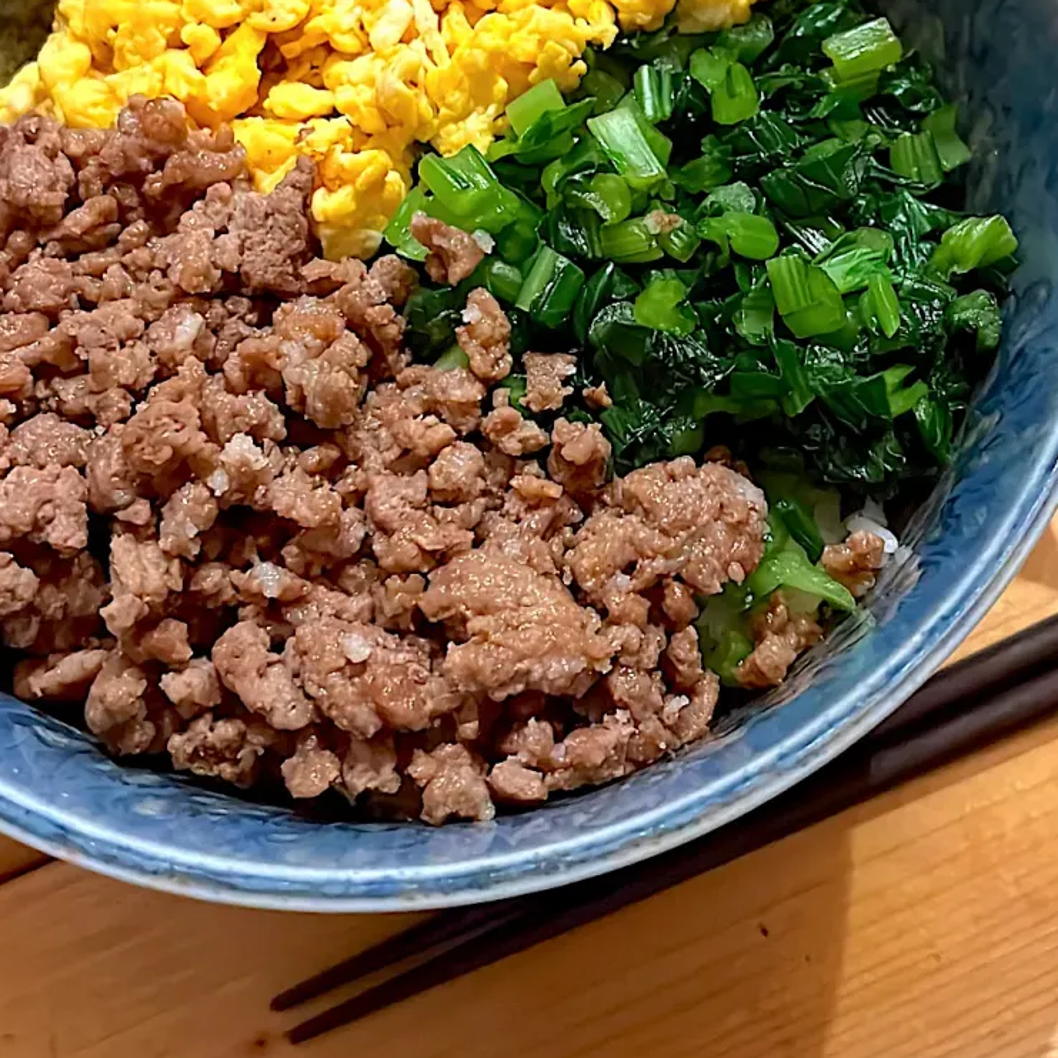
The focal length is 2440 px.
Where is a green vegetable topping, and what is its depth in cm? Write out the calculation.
Location: (743, 263)
Opposite edges: (590, 54), (924, 494)
Span in the image = √((924 − 590)² + (494 − 54)²) = 552 px
True span ≈ 7.2 cm
Depth = focal length × true span ÷ span in the image = 2440 × 7.2 ÷ 552 = 31.8 cm
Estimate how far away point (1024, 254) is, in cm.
31.4
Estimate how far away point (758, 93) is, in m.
0.335
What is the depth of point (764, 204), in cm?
32.5
